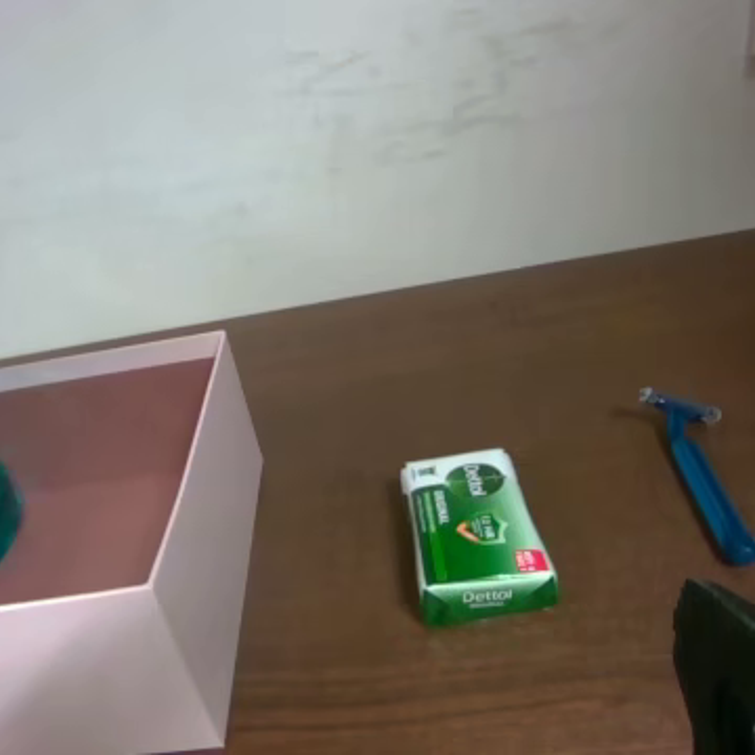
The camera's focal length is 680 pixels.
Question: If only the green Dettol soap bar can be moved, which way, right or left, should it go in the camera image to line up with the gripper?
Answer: left

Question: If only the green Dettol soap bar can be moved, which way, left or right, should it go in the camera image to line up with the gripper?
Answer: left

